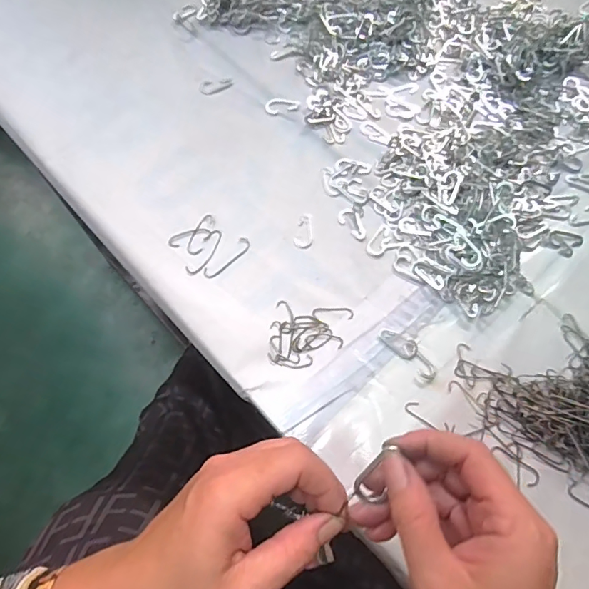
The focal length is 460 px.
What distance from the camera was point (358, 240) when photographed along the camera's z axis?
0.453 meters

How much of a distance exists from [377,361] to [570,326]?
0.182 meters

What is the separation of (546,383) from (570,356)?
0.038 metres

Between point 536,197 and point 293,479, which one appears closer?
point 293,479

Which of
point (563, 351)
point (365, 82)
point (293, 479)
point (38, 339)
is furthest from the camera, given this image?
point (38, 339)

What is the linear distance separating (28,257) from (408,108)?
120.2 centimetres

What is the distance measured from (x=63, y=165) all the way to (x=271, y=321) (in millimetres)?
281

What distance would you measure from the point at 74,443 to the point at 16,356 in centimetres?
28.2

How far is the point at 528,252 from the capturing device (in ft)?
1.489

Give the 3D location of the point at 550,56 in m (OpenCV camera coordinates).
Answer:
(0.297, -0.275, 0.535)

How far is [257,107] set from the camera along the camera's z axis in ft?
1.685

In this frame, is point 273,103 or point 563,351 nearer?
point 563,351

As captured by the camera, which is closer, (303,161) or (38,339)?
(303,161)

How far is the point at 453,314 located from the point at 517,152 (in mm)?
199

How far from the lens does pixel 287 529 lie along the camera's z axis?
0.747 ft

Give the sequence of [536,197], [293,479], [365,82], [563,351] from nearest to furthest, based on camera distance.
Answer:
[293,479]
[563,351]
[536,197]
[365,82]

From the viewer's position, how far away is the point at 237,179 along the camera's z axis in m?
0.481

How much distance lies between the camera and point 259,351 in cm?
40.7

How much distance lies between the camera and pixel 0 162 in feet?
4.789

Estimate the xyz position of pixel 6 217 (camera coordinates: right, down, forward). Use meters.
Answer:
(-0.869, -0.234, 1.395)

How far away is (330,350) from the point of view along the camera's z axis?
0.407 metres

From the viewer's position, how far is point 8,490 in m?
1.129

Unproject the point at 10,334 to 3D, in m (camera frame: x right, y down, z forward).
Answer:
(-0.765, 0.107, 1.243)
